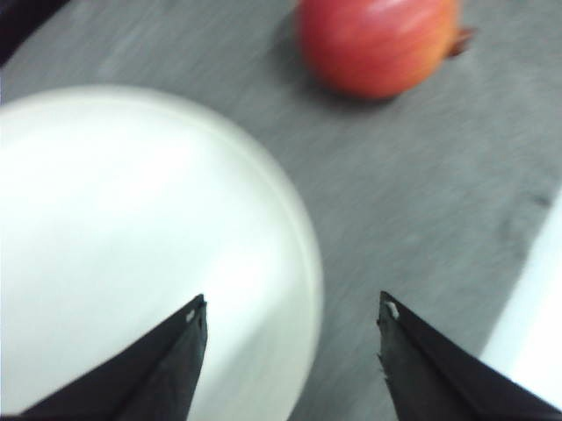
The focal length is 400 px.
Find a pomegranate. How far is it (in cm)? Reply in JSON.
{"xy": [371, 48], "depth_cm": 18.9}
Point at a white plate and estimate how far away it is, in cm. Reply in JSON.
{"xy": [143, 203], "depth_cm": 21.1}
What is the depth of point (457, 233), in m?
0.214
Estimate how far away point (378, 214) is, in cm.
21.7
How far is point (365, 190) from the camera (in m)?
0.221
